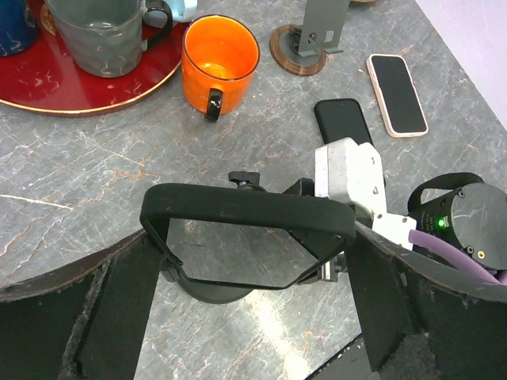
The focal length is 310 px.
- gripper approach distance the orange cup @ (220, 47): 12.3 inches
- fingertip distance (the red tray @ (41, 78)): 14.2 inches
- the orange cup @ (220, 47) left/right of gripper: Left
- left or right from the fingertips to the black phone @ (341, 118): Right
